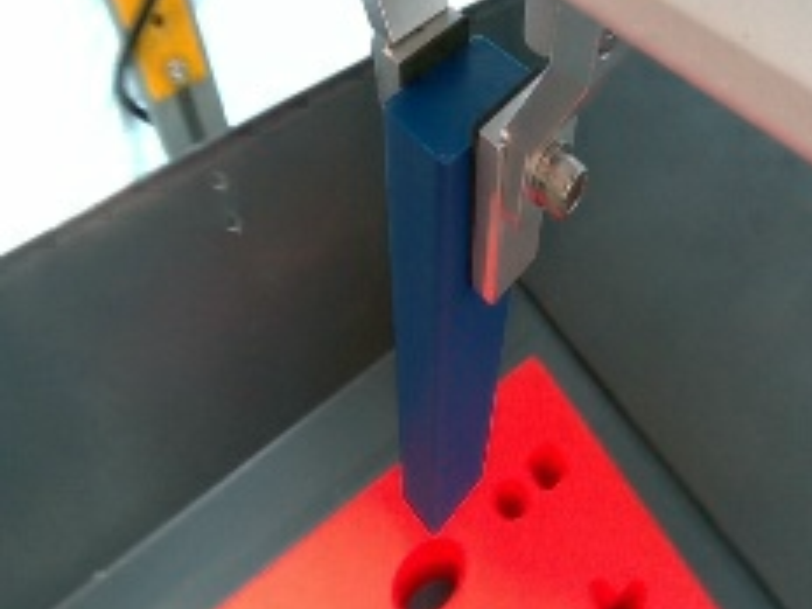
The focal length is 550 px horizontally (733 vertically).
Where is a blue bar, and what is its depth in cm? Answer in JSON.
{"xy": [449, 344], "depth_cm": 15.8}
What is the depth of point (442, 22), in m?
0.126
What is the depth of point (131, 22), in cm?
26.7
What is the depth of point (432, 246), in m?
0.132
